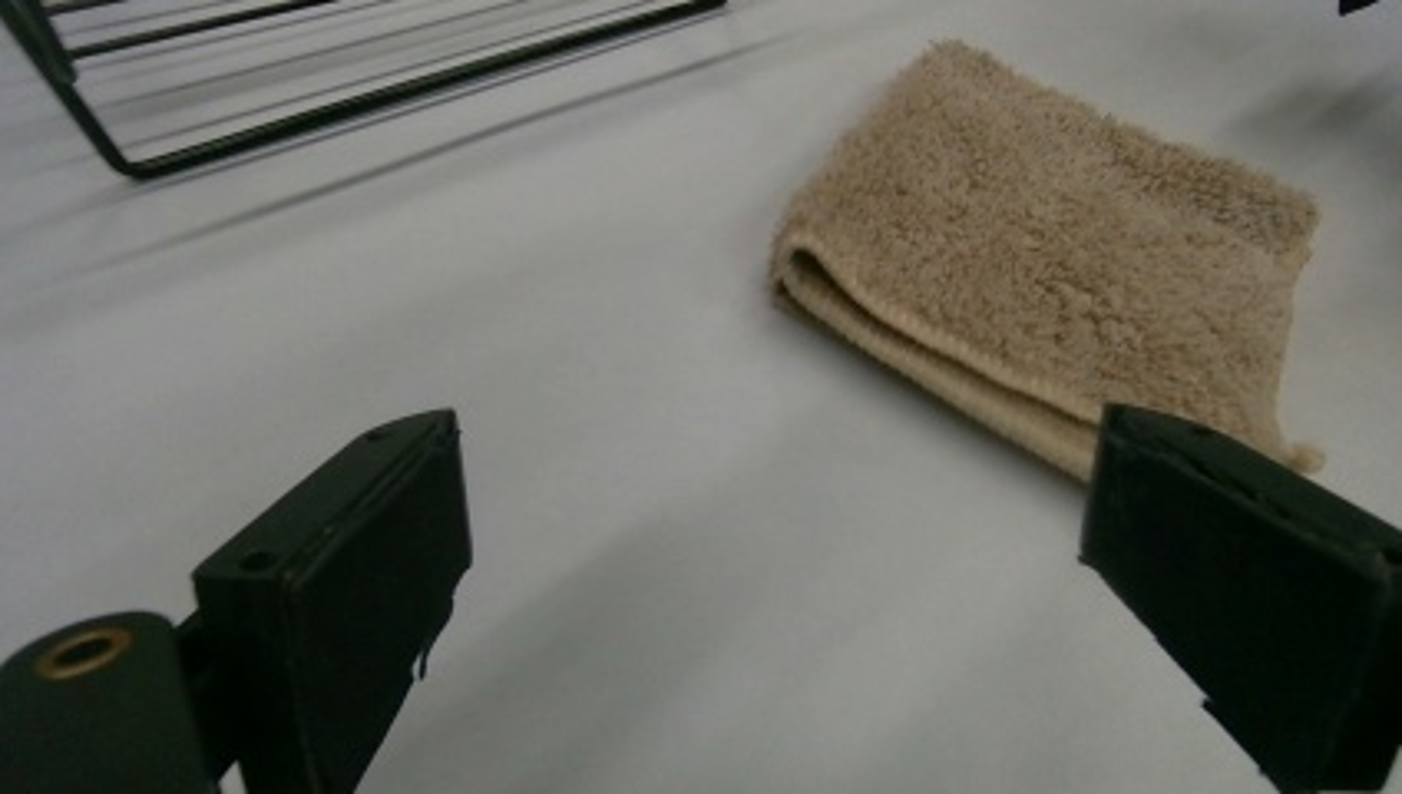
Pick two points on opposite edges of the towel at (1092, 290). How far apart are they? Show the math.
True size ≈ 12.5 cm
Edges: (819, 173), (1278, 371)
Apparent size = √((1278 − 819)² + (371 − 173)²) = 500 px
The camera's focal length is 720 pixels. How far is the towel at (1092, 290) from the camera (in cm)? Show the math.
Depth = focal length × true size / apparent size = 720 × 12.5 / 500 = 18.0 cm
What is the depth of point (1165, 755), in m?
0.137
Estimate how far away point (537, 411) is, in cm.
15.9
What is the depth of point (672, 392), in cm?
16.7
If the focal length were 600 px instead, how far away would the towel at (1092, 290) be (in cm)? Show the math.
Depth = focal length × true size / apparent size = 600 × 12.5 / 500 = 15.0 cm
